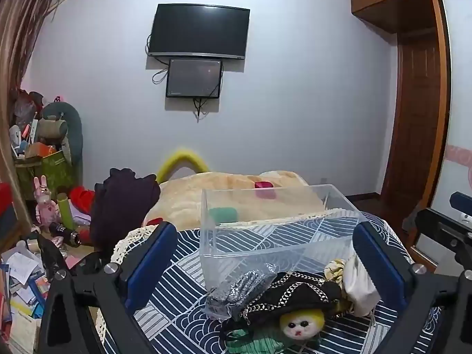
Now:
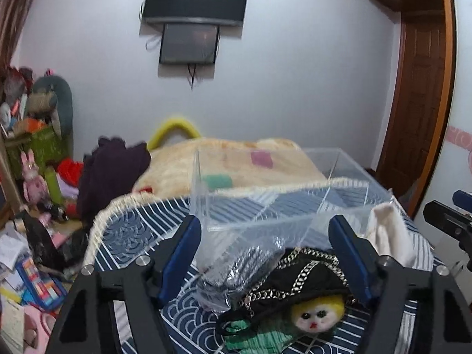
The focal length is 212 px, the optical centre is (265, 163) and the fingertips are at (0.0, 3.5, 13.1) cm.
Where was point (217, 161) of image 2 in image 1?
[224, 195]
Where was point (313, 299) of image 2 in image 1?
[296, 311]
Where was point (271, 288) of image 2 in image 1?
[263, 302]
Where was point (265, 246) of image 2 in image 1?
[260, 271]
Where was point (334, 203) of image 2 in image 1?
[326, 233]
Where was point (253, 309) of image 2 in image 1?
[249, 318]
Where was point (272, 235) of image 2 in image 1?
[267, 262]
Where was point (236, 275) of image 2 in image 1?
[236, 293]
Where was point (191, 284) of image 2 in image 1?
[200, 301]
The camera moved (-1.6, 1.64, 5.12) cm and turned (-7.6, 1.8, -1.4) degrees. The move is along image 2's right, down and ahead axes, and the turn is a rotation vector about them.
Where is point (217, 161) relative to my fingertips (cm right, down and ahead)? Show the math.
In image 1: (224, 195)
Lens distortion: small
Corrected for the turn = (224, 195) rotated by (7.6, -1.8, 1.4) degrees = (217, 166)
Shift in y = 166 − 161 = 5 px, too small to triangulate
Depth by eye ≈ 33.0 cm
Right of the camera = (x − centre x) × depth / focal length = (217 − 265) × 33.0 / 212 = -7.5 cm
Down from the camera = (y − centre y) × depth / focal length = (161 − 163) × 33.0 / 212 = -0.3 cm
From the fingertips = (right, down, depth) − fingertips = (-7.5, -0.3, 33.0) − (0.0, 3.5, 13.1) = (-7.5, -3.8, 19.9) cm
Between the fingers? no
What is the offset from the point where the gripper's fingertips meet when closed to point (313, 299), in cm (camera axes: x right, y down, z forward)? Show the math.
In image 1: (296, 311)
Lens distortion: large, but it has little effect on this depth
Corrected for the turn = (296, 311) rotated by (7.6, -1.8, 1.4) degrees = (284, 273)
Shift in x = 284 − 313 = -29 px
Pixels from centre = 284 − 265 = 19 px
Depth = (focal length × move right − pixels from centre × move ahead) / shift = (212 × (-1.6) − 19 × 5.12) / (-29) = (-339.2 − 97.28) / (-29) = -436.48 / (-29) = 15.1 cm
Right of the camera ≈ 4.1 cm
Down from the camera ≈ 11.7 cm
From the fingertips = (right, down, depth) − fingertips = (4.1, 11.7, 15.1) − (0.0, 3.5, 13.1) = (4.1, 8.2, 2.0) cm
Between the fingers? no
